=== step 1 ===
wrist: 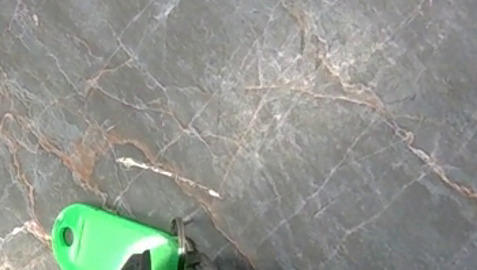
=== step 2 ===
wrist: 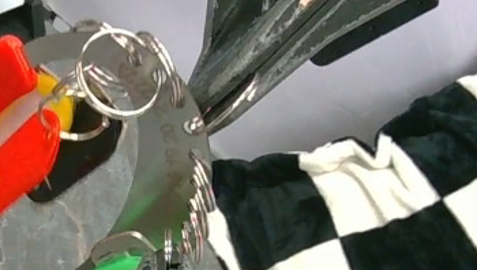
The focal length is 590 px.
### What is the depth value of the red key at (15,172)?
15.9 centimetres.

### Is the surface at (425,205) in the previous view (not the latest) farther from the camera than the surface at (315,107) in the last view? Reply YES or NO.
NO.

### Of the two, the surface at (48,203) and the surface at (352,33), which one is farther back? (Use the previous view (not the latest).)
The surface at (48,203).

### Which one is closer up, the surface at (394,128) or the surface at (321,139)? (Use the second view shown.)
The surface at (394,128).

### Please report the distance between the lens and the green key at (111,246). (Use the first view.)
15.9 centimetres.

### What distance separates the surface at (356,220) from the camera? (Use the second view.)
67.0 centimetres.

